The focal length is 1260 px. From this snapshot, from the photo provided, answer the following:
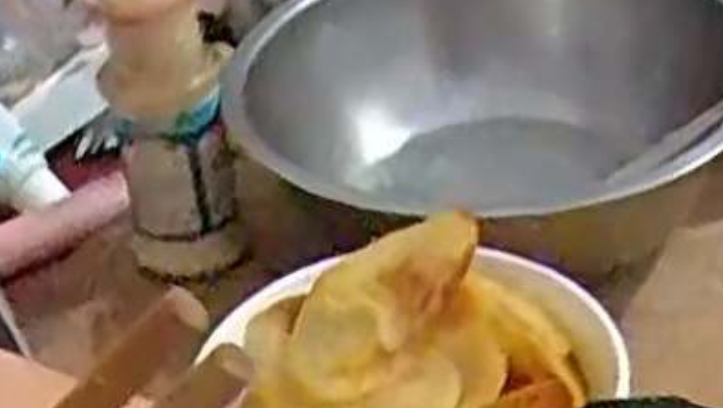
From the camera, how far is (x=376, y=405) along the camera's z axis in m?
0.341

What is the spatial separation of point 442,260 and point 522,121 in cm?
23.7

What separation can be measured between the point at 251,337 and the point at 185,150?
14.6cm

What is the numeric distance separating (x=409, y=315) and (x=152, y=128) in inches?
7.26

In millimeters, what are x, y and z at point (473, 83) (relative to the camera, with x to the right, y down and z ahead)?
(52, -56, 583)

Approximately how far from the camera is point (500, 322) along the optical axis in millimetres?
356

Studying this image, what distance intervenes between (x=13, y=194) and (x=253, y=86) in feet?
0.520

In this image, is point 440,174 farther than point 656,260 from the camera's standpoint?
Yes

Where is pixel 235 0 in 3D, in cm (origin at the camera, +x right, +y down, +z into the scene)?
(-8.0, -12.9, 79.5)

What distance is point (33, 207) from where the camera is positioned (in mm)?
628

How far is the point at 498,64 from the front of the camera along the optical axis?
1.899 feet

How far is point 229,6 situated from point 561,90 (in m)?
0.292

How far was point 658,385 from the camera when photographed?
0.455 m

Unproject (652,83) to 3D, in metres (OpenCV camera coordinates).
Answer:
(0.129, -0.053, 0.557)

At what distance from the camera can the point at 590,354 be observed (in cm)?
39.1

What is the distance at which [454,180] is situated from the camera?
0.587 meters

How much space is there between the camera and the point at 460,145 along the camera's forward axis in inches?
23.12

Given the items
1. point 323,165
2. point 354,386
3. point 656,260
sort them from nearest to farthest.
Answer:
point 354,386 < point 656,260 < point 323,165

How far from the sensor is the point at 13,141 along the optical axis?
64.2cm

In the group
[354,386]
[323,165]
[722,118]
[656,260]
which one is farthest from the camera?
[323,165]

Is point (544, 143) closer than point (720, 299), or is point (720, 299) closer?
point (720, 299)

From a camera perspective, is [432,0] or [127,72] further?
[432,0]
